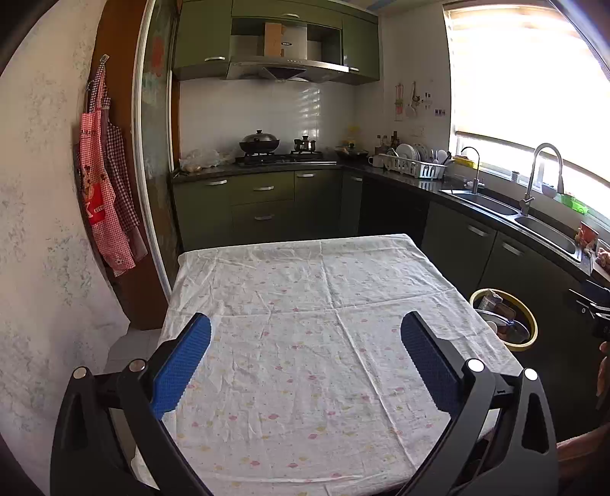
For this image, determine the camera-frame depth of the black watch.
not in this picture
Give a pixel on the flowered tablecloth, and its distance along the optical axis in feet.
(305, 305), 1.4 feet
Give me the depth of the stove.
5.7 feet
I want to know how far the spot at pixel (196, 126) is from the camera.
5.4 feet
